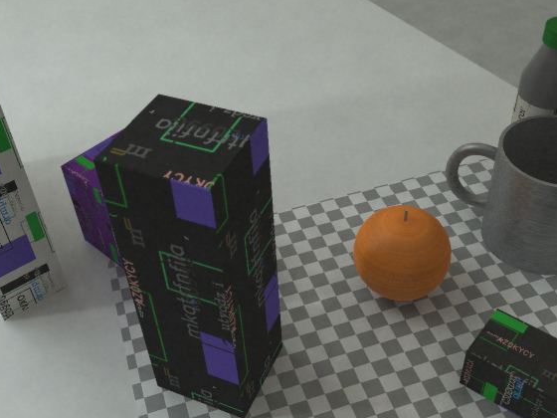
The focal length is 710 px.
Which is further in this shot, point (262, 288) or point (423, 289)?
point (423, 289)

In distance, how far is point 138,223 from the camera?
1.242 ft

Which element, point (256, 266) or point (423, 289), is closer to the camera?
point (256, 266)

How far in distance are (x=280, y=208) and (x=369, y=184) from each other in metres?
0.09

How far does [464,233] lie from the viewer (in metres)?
0.59

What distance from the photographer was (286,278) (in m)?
0.57

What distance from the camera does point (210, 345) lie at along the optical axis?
1.411 feet

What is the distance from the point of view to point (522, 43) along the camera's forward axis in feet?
7.40

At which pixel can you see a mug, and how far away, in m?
(531, 206), 0.518 m

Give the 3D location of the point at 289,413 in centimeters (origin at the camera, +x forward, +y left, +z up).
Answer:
(47.6, -0.8, -13.8)

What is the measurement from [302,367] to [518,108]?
280 millimetres

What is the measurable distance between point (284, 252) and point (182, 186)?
0.25 m

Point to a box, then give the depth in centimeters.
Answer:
[198, 246], 36.9 centimeters

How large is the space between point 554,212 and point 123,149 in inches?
12.52

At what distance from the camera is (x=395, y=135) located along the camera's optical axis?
0.70 m

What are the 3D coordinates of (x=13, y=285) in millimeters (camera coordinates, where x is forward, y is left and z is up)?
(534, 200, -57)

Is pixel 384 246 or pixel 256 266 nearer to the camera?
pixel 256 266

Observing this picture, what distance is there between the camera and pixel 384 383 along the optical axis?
490 mm

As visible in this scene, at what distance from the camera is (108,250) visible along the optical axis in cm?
58.1
